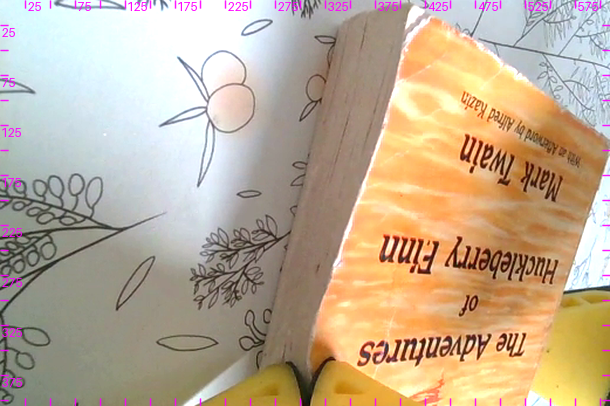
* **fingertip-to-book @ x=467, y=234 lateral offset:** right by 3.9 cm
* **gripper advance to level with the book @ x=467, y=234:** 2.6 cm
